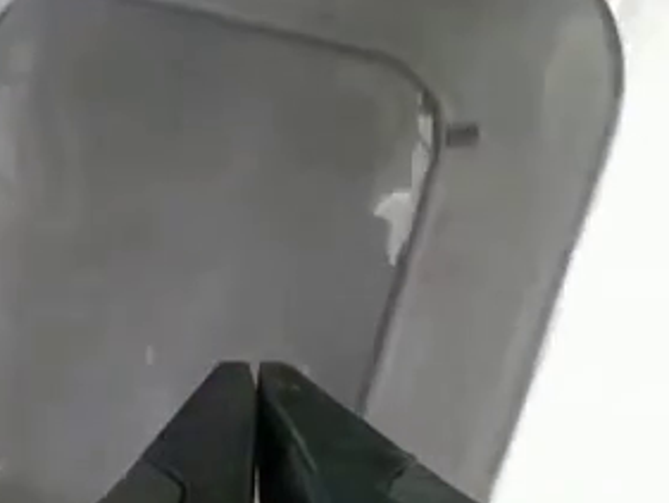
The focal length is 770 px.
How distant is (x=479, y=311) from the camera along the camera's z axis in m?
0.21

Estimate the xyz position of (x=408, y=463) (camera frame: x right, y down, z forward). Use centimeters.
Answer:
(0.7, 2.0, 7.7)

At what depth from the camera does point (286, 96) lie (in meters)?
0.20

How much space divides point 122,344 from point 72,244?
0.100 feet

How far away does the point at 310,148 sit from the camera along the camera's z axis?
0.20m

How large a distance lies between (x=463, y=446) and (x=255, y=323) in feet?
0.21

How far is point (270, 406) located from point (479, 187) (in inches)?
4.97

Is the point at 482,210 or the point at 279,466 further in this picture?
the point at 482,210

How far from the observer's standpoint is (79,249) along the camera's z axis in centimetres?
20.1

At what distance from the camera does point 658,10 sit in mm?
199

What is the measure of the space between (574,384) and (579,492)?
28 millimetres

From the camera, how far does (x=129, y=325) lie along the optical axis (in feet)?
0.67

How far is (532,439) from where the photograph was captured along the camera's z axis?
210mm

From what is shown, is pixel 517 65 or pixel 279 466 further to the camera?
pixel 517 65

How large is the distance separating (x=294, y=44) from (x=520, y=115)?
5.8 centimetres

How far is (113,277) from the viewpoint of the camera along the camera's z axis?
0.20 metres

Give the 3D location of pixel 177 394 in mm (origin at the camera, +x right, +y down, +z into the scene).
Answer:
(-43, 39, 206)

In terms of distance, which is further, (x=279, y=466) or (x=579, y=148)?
(x=579, y=148)

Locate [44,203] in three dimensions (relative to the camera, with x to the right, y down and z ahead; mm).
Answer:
(-78, -13, 199)

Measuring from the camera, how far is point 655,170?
0.20m
